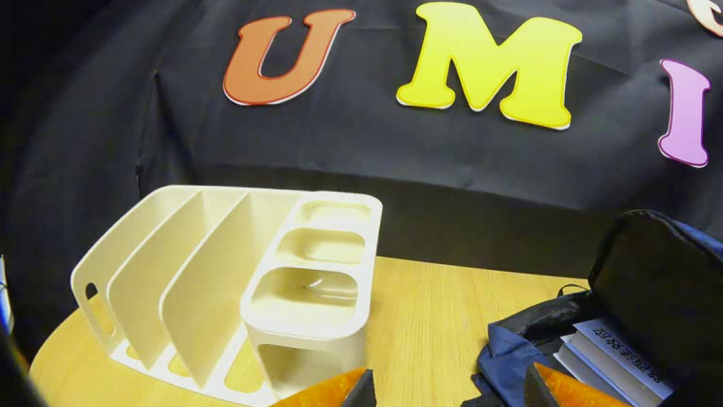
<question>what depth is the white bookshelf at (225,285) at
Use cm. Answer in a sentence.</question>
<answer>From where the picture was taken, the white bookshelf at (225,285) is about 33.3 cm away.</answer>
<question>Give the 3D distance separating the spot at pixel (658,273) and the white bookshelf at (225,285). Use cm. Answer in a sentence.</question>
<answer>A straight line from the spot at pixel (658,273) to the white bookshelf at (225,285) would be 47.8 cm long.</answer>
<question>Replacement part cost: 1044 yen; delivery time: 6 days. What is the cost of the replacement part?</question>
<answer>The replacement part costs 1044 yen.</answer>
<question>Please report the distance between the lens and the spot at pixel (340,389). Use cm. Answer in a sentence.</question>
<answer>Measured from the camera, the spot at pixel (340,389) is 10.9 cm away.</answer>
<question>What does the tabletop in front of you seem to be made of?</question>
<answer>It seems to be made of light-coloured wood.</answer>
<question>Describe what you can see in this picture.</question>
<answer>A cream organiser with upright dividers and an open dark bag holding books sit on a light wooden table, in front of a black cloth with colourful letters on it.</answer>
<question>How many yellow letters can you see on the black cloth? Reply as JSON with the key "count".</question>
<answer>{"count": 1}</answer>
